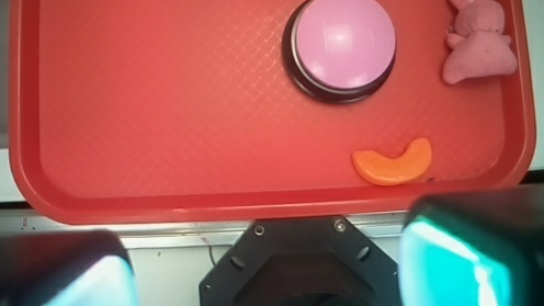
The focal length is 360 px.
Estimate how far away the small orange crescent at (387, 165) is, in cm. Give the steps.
True span ~ 5.9 cm
Edges: (358, 172), (431, 156)
Span in pixels = sqrt((431 - 358)**2 + (172 - 156)**2) = 75 px
Distance = focal length * true span / span in pixels = 360 * 5.9 / 75 = 28.3 cm
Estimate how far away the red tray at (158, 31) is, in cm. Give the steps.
True span ~ 41.3 cm
Edges: (10, 39), (525, 39)
Span in pixels = 525 - 10 = 515 px
Distance = focal length * true span / span in pixels = 360 * 41.3 / 515 = 28.9 cm
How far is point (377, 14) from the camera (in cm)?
25.7
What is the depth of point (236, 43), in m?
0.29
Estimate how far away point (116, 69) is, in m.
0.29
